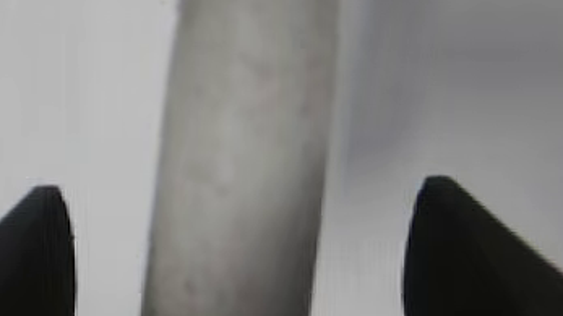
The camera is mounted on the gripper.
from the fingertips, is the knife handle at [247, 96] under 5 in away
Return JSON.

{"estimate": true}

